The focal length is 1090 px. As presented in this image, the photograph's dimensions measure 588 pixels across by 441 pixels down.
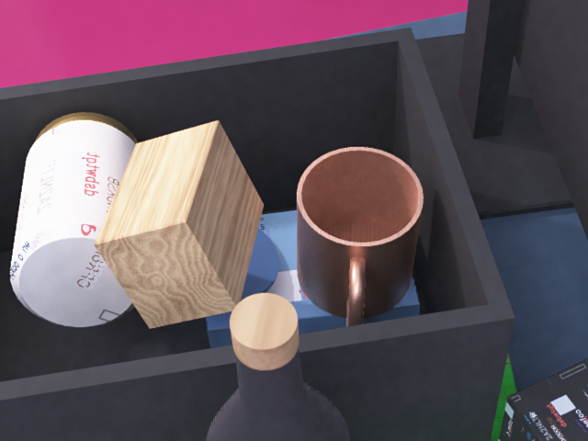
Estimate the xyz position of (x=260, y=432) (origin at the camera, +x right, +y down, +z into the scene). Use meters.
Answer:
(-0.016, 0.102, 0.521)

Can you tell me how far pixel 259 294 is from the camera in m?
0.487

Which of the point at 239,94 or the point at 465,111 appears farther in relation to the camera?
the point at 465,111

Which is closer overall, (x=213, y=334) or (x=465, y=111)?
(x=213, y=334)

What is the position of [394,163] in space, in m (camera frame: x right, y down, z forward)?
(0.068, -0.038, 0.732)

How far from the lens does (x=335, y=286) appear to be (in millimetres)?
729

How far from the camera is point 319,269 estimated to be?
0.725m

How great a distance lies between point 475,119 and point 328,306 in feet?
0.852

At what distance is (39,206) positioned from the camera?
27.29 inches

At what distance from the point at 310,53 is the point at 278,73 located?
28 mm

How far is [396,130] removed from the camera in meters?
0.849

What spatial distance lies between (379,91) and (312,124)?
0.189 ft

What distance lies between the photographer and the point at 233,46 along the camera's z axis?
231.2 cm

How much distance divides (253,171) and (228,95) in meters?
0.088

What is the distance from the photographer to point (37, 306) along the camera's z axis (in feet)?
2.291

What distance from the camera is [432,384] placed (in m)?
0.674

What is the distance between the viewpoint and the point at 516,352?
0.816m

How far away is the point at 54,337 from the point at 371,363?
30.1cm

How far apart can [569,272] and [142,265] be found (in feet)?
1.231

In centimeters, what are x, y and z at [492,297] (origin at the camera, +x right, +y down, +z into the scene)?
(11.7, 4.5, 64.0)
